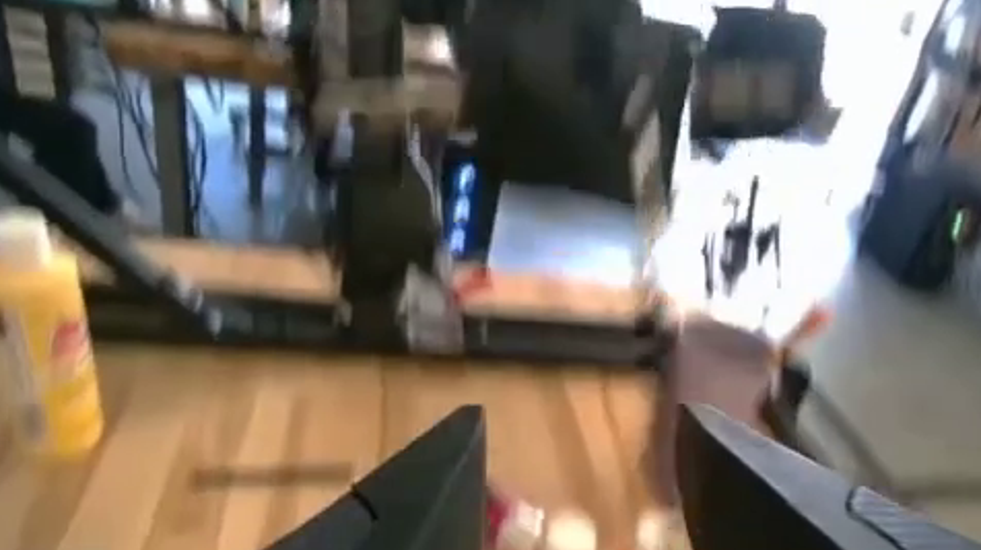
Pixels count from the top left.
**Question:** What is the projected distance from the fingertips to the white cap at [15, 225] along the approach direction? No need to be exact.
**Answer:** 27 cm

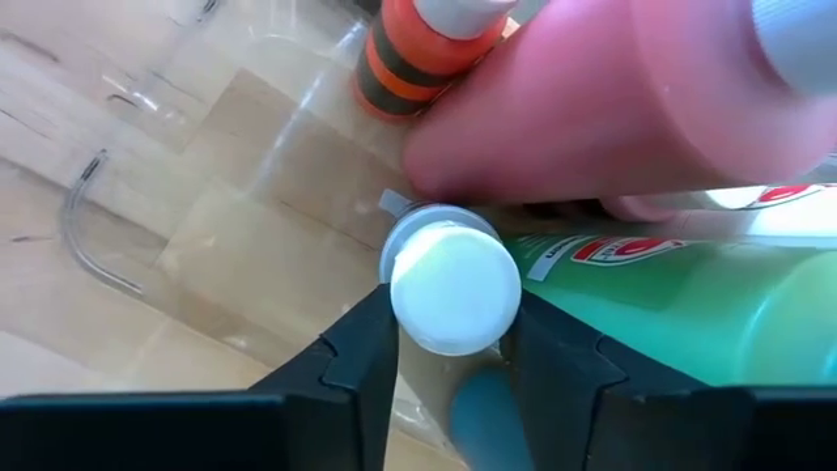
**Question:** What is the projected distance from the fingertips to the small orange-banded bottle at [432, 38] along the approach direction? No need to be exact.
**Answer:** 3 cm

